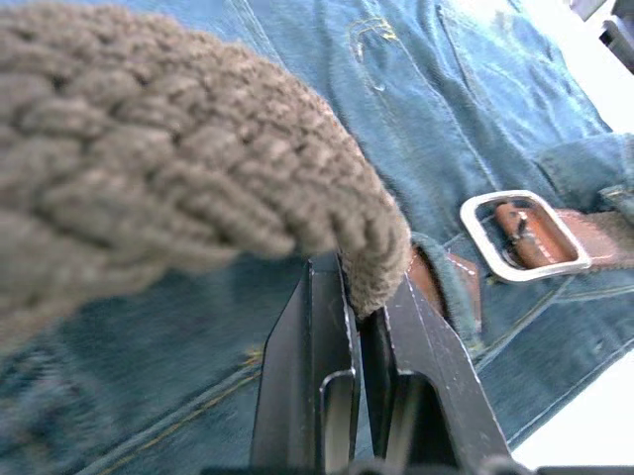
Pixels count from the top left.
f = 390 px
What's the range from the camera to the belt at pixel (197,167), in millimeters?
47 mm
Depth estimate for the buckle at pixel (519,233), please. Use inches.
6.8 in
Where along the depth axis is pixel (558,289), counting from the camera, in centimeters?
17.1 cm
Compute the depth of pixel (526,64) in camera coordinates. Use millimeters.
316 mm
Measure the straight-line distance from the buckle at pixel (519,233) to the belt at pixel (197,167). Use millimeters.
163 mm
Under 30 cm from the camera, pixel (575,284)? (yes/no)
yes
